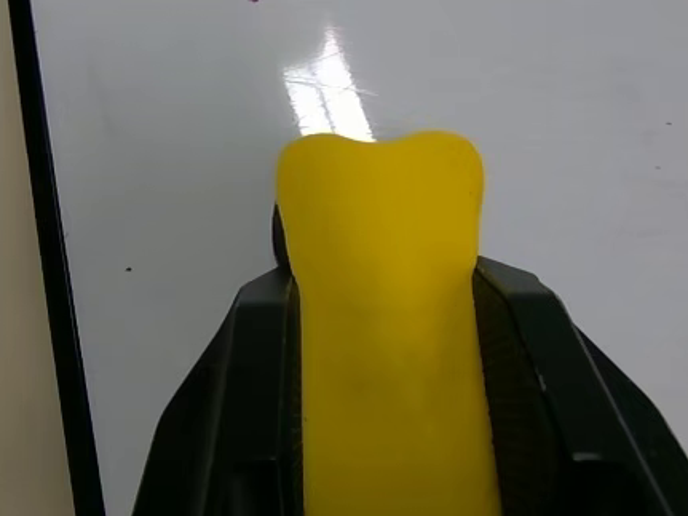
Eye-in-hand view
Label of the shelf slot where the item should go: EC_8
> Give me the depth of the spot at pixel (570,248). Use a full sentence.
Looking through the camera, the spot at pixel (570,248) is about 12.3 cm away.
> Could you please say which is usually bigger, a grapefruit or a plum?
A grapefruit.
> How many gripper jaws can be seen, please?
There are two gripper jaws in view.
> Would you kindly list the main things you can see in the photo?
I can see a yellow object with a flared end, black gripper jaws, and a glossy white surface with a black edge.
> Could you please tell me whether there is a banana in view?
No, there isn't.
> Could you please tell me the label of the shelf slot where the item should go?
The item should go in the shelf slot labelled EC_8.
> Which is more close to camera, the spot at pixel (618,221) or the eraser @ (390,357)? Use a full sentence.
Of the spot at pixel (618,221) and the eraser @ (390,357), the shallower in depth is the eraser @ (390,357).
